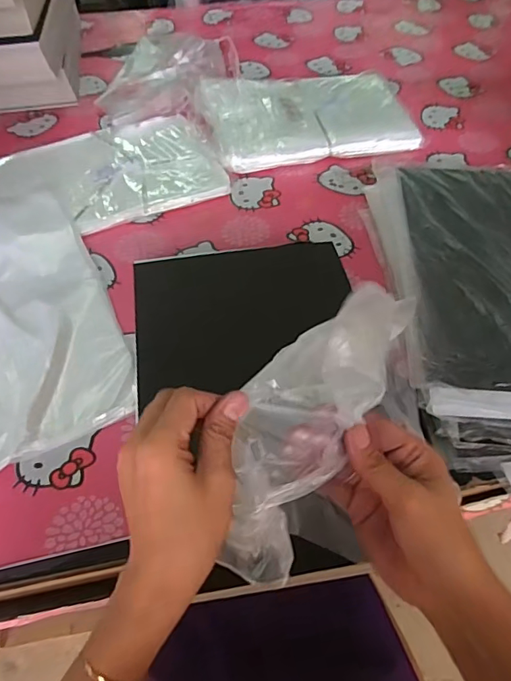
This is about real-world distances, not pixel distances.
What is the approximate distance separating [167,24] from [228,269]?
0.85m

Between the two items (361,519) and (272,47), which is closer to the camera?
(361,519)

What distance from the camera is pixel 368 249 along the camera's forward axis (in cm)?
67.4

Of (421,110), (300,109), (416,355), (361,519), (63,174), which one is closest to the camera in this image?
(361,519)

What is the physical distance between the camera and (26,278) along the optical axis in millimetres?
632

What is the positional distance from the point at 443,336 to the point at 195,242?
35.2cm

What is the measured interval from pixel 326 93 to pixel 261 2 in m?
0.55

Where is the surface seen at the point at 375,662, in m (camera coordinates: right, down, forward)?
(0.133, 0.357, 0.549)

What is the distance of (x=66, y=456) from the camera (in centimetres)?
49.1

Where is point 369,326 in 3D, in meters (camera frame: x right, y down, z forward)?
(0.071, -0.009, 0.308)

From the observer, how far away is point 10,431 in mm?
504

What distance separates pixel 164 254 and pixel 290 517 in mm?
400

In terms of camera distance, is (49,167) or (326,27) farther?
(326,27)

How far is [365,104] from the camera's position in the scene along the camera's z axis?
2.814ft

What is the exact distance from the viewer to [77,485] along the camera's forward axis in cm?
47.4

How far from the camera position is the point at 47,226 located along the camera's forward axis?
0.68 m

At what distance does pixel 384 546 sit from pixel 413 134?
0.71 meters

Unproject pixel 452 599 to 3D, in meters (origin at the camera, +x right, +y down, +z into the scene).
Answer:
(0.118, 0.156, 0.298)

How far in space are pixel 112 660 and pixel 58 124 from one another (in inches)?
34.49

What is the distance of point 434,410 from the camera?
18.97 inches

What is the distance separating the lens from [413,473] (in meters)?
0.32

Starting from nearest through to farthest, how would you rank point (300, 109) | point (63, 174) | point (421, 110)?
point (63, 174) → point (300, 109) → point (421, 110)

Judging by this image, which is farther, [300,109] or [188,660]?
[300,109]
